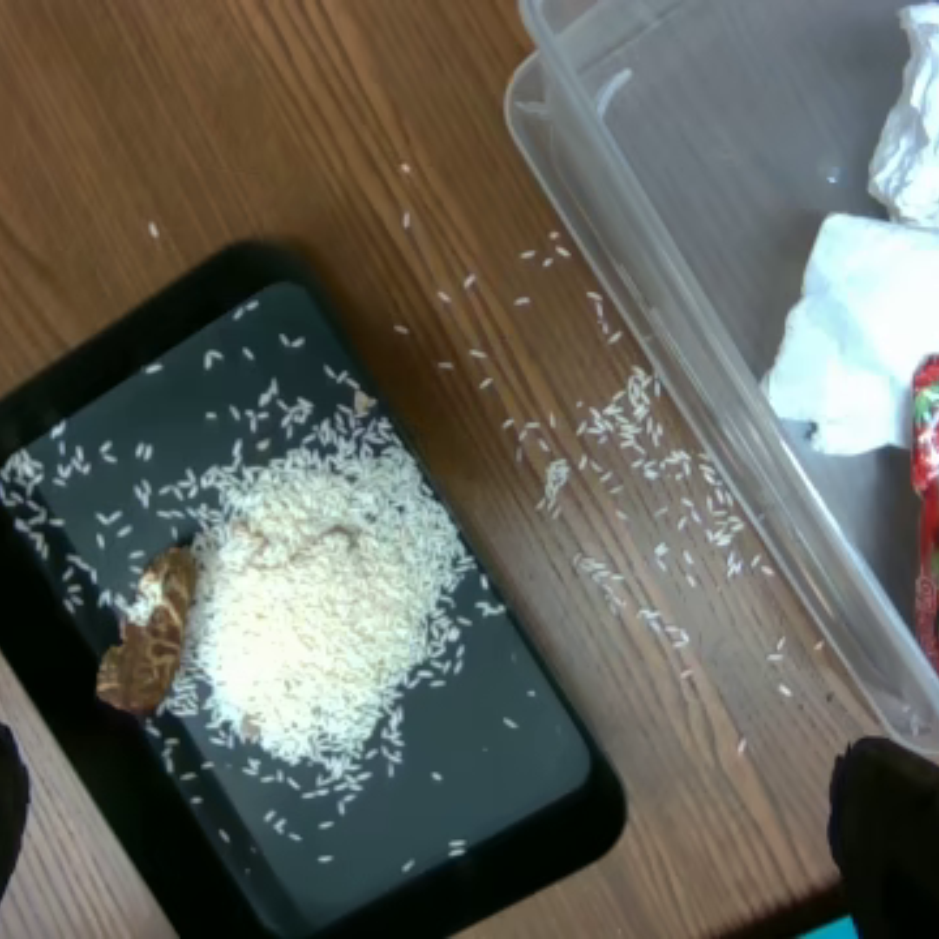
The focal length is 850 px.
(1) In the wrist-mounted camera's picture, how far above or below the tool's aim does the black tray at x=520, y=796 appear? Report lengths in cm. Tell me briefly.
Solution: 21.0 centimeters down relative to the gripper axis.
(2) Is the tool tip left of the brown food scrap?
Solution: nope
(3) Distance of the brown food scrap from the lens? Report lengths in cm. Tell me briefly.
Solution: About 34.7 centimeters.
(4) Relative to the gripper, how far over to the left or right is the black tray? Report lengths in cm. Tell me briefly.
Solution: Close to 3.7 centimeters to the right.
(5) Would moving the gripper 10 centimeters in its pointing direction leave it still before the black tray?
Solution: yep
